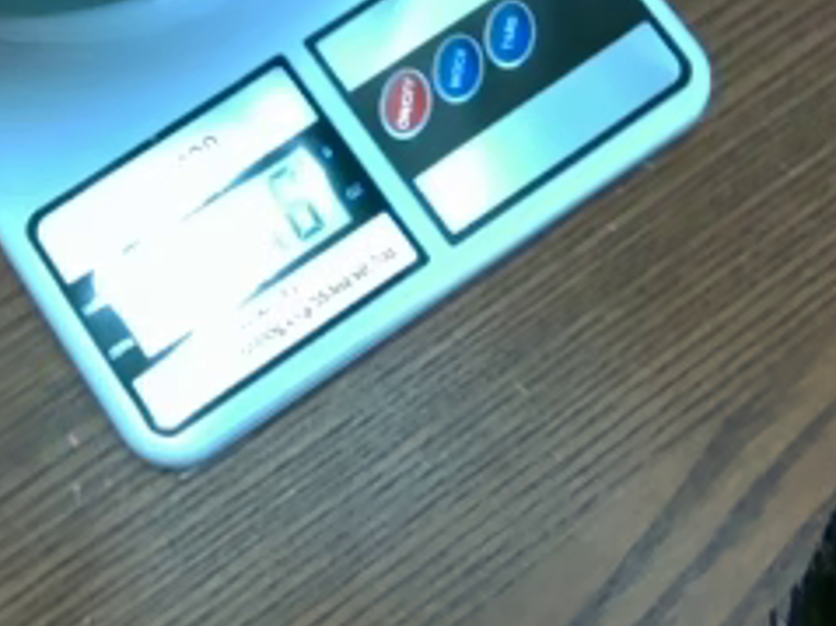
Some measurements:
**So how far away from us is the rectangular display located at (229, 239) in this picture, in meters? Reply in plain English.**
From where the picture was taken, the rectangular display located at (229, 239) is about 0.244 m away.

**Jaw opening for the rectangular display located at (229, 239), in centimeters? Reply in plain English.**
The rectangular display located at (229, 239) is roughly 6.7 cm across.

